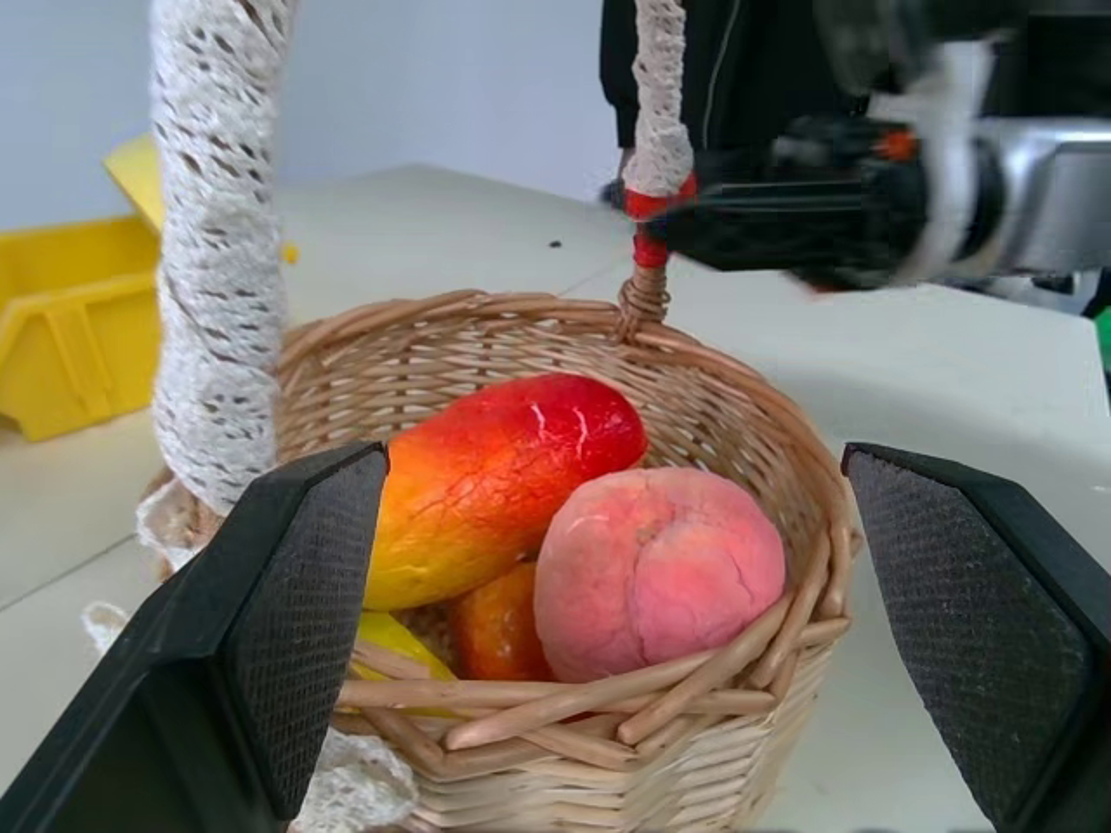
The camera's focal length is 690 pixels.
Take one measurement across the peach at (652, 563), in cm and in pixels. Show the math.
True size ~ 6.5 cm
Endpoints: (533, 595), (776, 531)
Size in pixels = sqrt((776 - 533)**2 + (595 - 531)**2) = 251 px
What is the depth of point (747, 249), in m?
0.222
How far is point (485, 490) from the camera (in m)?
0.205
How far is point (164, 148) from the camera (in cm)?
9.9
